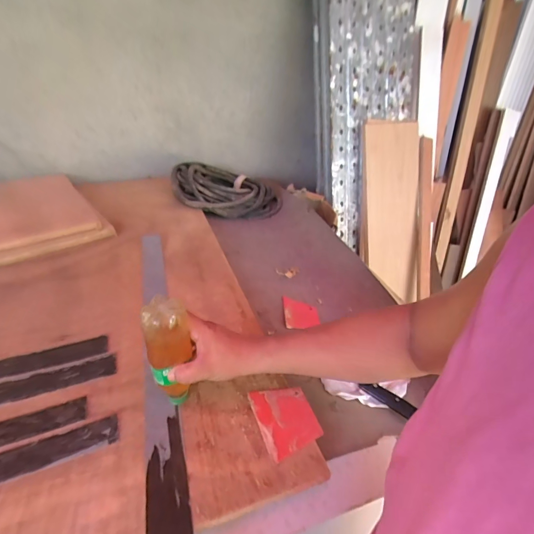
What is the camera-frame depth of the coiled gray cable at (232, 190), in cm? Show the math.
Opposite edges: (171, 174), (280, 208)
Physical span parallel to the image plane ≈ 40.2 cm
Apparent span = √((280 − 171)² + (208 − 174)²) = 114 px
Focal length ≈ 340 px
Depth = focal length × physical span / apparent span = 340 × 40.2 / 114 = 119.9 cm
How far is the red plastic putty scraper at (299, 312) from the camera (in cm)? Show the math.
Opposite edges: (283, 312), (318, 312)
Physical span parallel to the image plane ≈ 7.8 cm
Apparent span = 318 − 283 = 35 px
Depth = focal length × physical span / apparent span = 340 × 7.8 / 35 = 75.8 cm
